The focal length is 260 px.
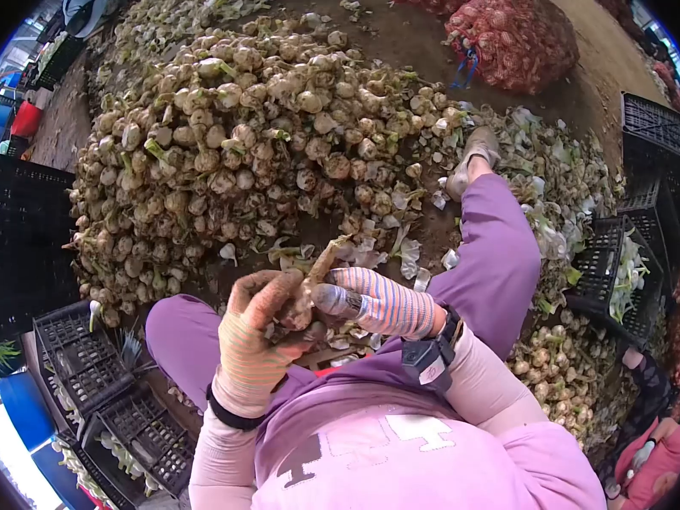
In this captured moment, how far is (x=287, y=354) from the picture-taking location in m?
0.224

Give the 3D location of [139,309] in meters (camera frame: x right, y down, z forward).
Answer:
(-0.552, 0.144, 0.551)

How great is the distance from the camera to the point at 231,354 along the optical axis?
0.200 m

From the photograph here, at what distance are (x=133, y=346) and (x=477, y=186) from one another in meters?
0.946

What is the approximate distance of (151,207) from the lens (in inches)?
16.84

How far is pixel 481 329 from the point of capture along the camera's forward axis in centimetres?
27.4

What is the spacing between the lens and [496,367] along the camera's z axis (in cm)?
24.1

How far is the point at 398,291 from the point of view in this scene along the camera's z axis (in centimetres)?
23.8

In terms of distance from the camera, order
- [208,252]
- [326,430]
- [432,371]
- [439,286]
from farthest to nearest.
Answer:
[208,252] → [439,286] → [326,430] → [432,371]

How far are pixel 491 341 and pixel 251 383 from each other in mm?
276

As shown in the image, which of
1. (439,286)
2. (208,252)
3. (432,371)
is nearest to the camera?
(432,371)

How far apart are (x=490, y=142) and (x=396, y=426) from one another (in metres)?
0.670

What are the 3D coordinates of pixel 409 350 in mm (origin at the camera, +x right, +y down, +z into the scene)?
(64, 88, 225)

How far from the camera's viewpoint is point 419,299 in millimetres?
246

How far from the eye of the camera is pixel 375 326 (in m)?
0.226

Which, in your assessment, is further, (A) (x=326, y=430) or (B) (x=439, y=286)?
(B) (x=439, y=286)

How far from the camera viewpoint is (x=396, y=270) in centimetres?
61.9

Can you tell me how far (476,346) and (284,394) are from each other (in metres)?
0.293

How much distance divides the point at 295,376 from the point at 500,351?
1.040 ft

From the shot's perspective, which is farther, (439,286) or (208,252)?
(208,252)

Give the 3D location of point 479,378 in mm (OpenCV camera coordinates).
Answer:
(155, 136, 237)

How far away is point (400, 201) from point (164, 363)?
0.583 meters
